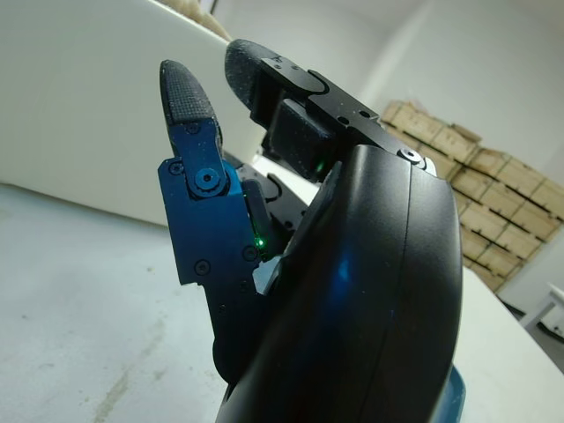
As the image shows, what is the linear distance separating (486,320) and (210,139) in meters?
0.597

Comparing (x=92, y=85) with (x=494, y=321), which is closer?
(x=92, y=85)

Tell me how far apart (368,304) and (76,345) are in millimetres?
156

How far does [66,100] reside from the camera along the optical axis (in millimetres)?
173

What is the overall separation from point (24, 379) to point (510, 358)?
0.565 meters

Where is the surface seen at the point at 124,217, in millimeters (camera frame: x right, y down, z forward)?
(-131, 8, 231)

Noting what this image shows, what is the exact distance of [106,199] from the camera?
0.698 ft

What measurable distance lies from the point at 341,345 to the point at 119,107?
20.4 cm

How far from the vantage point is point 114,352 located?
5.56 inches

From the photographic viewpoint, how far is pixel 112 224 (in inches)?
8.56

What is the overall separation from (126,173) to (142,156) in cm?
1.9

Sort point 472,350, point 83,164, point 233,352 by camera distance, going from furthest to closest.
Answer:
point 472,350 > point 83,164 > point 233,352

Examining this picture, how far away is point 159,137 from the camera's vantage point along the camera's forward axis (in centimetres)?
20.2

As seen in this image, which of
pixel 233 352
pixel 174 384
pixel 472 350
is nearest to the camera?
pixel 233 352

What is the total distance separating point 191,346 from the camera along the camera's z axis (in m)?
0.164

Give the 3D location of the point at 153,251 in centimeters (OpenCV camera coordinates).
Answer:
(-9.8, 3.5, 21.5)

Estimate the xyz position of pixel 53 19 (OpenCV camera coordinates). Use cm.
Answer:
(-13.0, -11.0, 15.0)

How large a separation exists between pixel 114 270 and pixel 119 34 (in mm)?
153

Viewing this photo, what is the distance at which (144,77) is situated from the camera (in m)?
0.178

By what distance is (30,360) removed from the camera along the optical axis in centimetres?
12.0

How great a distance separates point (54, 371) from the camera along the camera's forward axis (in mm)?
121

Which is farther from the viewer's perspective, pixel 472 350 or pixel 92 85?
pixel 472 350
